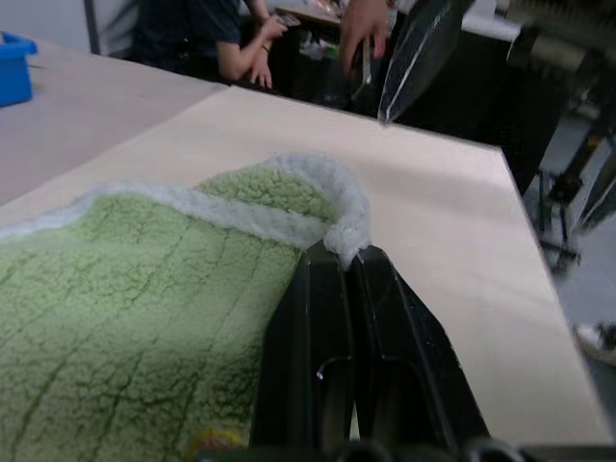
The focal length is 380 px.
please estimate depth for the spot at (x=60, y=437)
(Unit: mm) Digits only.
68
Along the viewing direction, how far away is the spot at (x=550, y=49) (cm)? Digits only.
14.2
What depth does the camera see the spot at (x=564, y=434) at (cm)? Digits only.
17.8
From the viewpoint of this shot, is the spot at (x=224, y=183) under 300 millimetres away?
yes
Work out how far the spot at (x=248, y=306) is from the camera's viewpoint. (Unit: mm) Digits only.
90
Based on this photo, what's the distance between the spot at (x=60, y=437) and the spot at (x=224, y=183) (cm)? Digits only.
7.7
